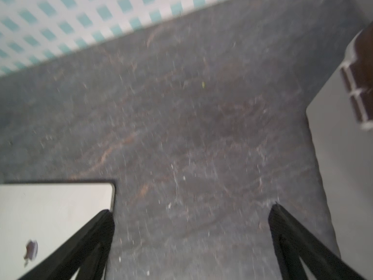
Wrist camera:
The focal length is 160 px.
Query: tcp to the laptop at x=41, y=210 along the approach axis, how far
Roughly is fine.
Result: ~16 centimetres.
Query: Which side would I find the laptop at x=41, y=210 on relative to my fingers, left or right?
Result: Left.
